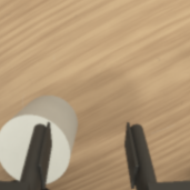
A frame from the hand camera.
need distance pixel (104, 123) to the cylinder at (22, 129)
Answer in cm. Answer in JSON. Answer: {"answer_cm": 8.6}
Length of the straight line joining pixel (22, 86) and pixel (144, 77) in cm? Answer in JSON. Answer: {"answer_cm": 10.6}
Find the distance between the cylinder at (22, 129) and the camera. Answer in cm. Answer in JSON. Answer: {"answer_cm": 16.5}
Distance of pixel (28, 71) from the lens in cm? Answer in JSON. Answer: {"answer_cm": 22.3}
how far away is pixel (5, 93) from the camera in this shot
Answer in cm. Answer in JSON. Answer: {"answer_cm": 22.7}
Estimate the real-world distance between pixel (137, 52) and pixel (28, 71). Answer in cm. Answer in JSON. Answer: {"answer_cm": 9.5}
